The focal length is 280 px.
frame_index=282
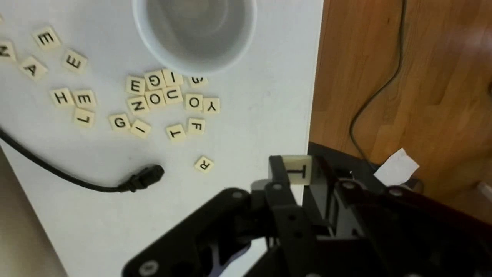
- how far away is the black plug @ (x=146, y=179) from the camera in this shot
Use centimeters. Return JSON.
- {"estimate_cm": 33.2}
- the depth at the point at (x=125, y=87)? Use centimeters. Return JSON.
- {"estimate_cm": 30.1}
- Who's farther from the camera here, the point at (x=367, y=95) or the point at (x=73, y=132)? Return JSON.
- {"estimate": "point at (x=367, y=95)"}
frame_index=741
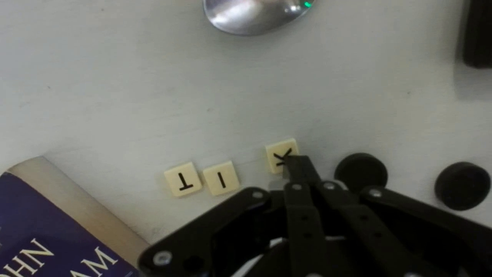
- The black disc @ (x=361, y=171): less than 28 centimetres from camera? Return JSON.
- {"estimate": true}
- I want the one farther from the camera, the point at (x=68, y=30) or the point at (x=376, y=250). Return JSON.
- {"estimate": "point at (x=68, y=30)"}
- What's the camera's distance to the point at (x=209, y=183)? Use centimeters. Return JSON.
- {"estimate_cm": 17.5}
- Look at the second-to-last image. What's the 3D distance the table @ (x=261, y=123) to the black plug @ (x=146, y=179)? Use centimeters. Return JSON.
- {"estimate_cm": 15.2}
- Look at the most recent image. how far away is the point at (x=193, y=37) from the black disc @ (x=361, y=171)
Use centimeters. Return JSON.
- {"estimate_cm": 12.5}
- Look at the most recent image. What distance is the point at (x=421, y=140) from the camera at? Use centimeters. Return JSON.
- {"estimate_cm": 17.3}
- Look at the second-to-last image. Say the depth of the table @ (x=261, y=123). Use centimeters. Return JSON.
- {"estimate_cm": 34.1}
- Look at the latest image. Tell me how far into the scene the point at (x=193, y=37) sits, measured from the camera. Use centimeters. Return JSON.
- {"estimate_cm": 15.2}
